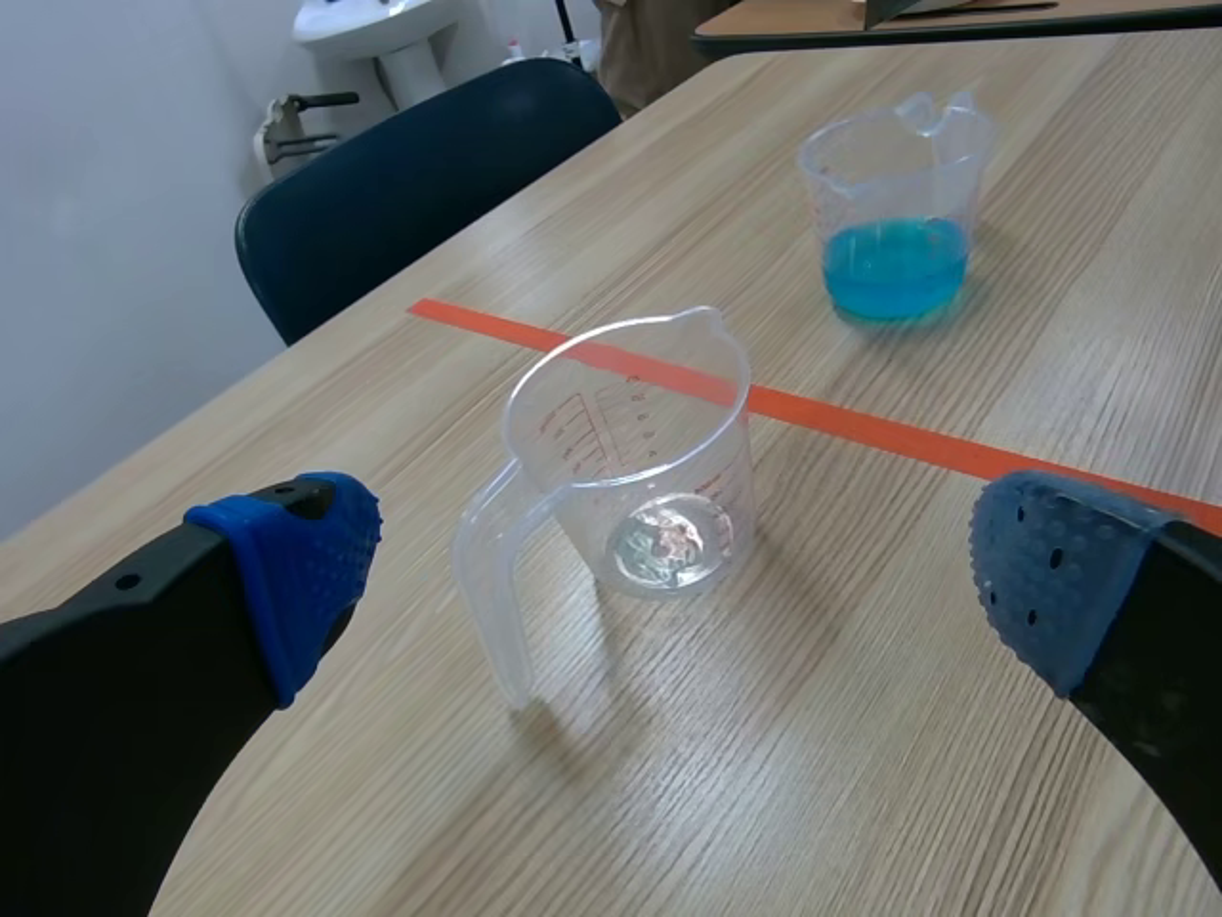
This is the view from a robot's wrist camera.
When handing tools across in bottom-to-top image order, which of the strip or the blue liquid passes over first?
The strip.
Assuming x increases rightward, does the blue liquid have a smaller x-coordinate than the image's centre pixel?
No.
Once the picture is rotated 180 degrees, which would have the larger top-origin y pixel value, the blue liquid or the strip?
The blue liquid.
